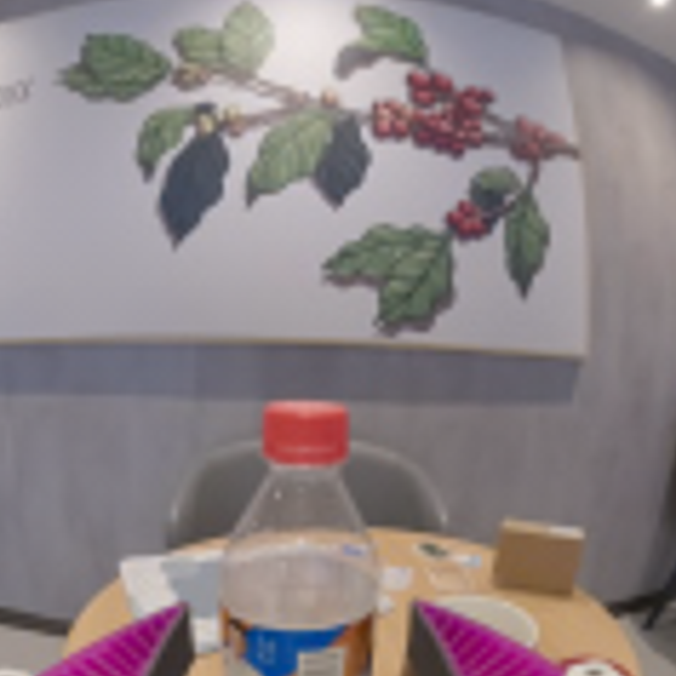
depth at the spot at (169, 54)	1.3 m
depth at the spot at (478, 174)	1.5 m
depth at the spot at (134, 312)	1.3 m
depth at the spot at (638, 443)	1.6 m
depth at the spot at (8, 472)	1.3 m
